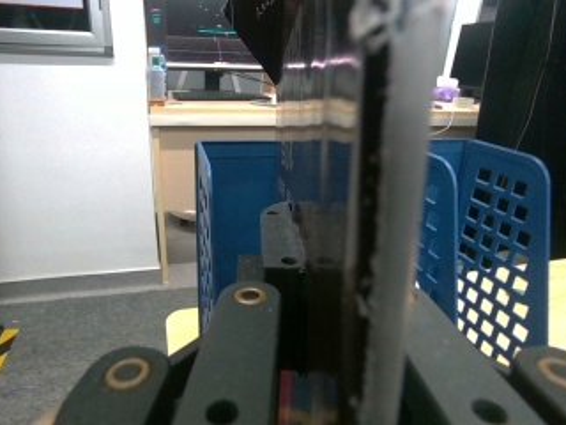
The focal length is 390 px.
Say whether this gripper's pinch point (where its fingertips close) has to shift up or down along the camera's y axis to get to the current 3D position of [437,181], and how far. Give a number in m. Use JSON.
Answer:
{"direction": "up", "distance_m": 0.030}

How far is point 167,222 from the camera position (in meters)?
2.13

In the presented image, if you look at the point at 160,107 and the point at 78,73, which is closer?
the point at 78,73

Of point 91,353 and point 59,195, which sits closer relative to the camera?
point 91,353

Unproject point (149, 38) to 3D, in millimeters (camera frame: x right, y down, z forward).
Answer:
(-587, -764, 1643)

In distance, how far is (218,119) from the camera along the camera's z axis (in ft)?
4.76

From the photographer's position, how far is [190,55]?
5.648ft

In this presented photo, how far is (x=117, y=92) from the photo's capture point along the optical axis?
1.32 m

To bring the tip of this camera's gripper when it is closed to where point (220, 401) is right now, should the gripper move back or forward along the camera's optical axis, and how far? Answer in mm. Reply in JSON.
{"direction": "back", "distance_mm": 64}

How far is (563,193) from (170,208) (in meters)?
1.63

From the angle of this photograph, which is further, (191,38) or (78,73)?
(191,38)

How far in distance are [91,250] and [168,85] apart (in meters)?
0.92

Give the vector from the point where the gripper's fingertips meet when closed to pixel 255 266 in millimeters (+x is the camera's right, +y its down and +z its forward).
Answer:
(-10, 6, -21)

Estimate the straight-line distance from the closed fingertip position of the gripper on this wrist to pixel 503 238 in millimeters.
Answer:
283

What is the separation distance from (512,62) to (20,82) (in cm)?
175.3

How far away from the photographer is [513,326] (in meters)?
0.33

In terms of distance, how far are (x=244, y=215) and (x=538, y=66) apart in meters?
1.57

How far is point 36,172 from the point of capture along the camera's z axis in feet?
4.37

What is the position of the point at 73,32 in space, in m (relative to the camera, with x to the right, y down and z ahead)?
(-0.684, -0.585, 1.204)

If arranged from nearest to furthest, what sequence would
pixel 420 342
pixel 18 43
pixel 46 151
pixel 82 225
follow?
pixel 420 342 < pixel 18 43 < pixel 46 151 < pixel 82 225

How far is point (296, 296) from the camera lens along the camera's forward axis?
8.6 cm

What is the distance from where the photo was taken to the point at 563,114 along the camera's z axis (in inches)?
60.31

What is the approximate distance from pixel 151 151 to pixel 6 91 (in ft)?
1.64

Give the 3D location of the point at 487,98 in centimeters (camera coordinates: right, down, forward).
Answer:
(78.7, -44.1, 152.2)

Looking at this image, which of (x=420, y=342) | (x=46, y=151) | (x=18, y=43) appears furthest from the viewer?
(x=46, y=151)

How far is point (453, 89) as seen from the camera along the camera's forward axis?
2.18 metres

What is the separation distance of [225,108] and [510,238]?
136.2 cm
